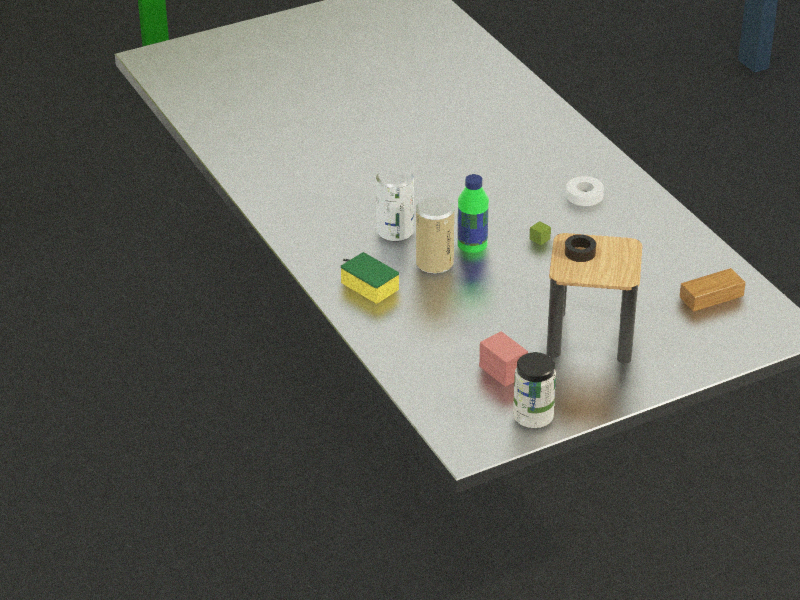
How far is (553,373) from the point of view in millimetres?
2920

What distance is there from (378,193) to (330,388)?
3.481 ft

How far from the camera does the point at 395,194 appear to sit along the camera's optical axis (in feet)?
10.83

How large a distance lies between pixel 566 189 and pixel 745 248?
1.37 meters

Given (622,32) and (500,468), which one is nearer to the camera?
(500,468)

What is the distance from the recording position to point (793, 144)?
16.700 feet

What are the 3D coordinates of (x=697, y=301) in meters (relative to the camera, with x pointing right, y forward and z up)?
(0.501, 3.191, -0.003)

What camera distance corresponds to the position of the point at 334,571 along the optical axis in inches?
151.44

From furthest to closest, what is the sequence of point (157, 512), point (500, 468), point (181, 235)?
1. point (181, 235)
2. point (157, 512)
3. point (500, 468)

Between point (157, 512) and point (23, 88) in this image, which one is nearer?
point (157, 512)

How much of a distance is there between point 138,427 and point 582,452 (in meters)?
0.98

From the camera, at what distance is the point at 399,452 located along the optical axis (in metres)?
4.13

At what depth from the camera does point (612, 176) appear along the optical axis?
3526 mm

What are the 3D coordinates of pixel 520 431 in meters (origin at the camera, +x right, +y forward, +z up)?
(0.188, 2.965, -0.206)

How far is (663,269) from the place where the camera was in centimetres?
329.7

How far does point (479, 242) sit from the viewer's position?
3328 mm

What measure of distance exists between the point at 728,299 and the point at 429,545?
984 mm

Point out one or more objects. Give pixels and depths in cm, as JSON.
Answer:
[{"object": "can", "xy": [395, 203], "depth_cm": 331.1}, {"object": "jar", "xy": [534, 390], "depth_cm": 291.5}]
